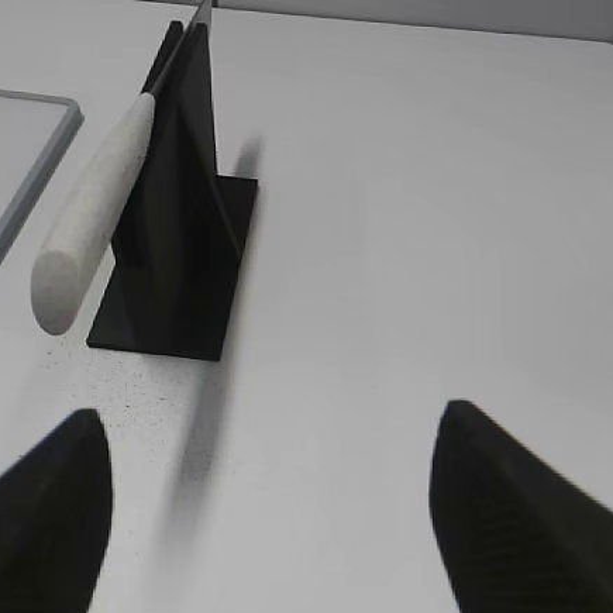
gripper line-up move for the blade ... Left 5.5 centimeters, up 3.2 centimeters.
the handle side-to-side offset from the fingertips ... Left 7.1 centimeters.
